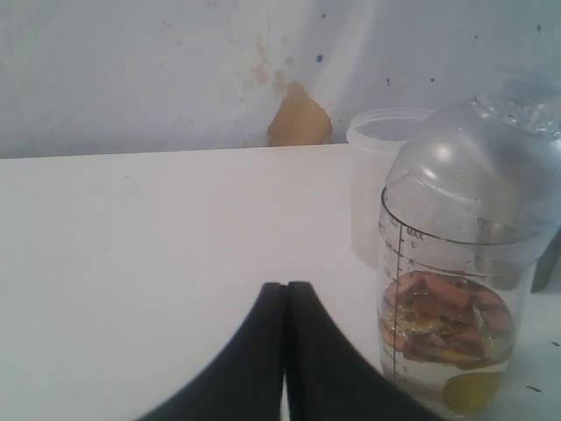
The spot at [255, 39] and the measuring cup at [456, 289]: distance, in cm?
52.0 cm.
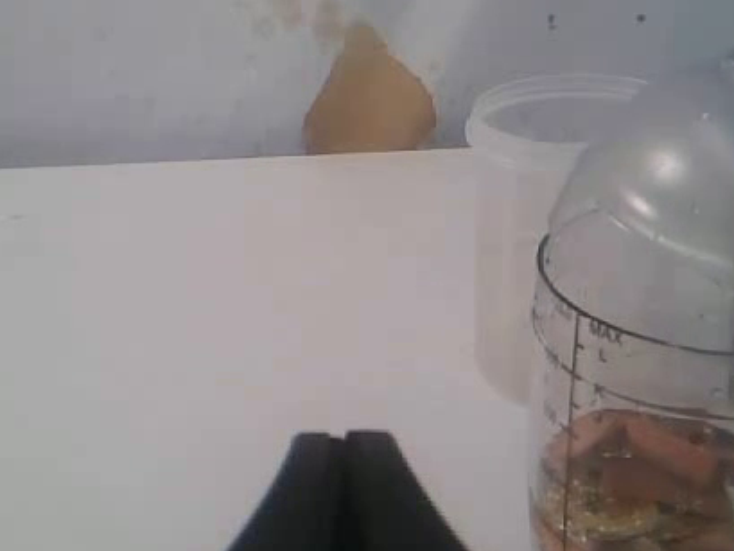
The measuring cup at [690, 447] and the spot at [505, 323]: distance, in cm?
18.0 cm.
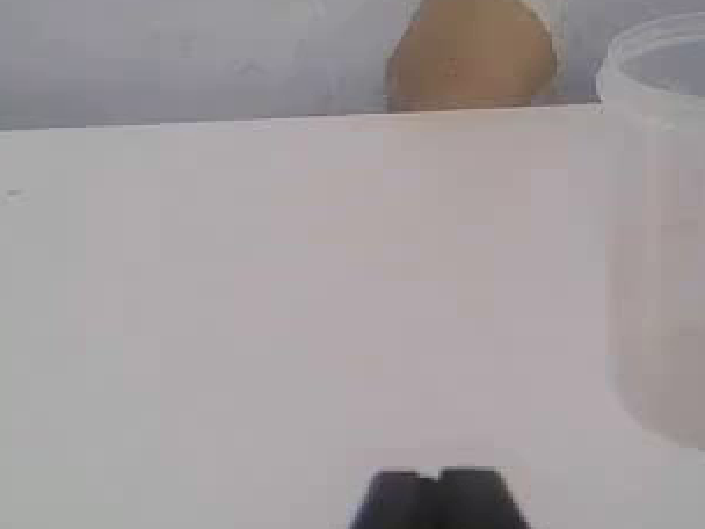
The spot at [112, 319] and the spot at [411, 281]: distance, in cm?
12.4 cm.
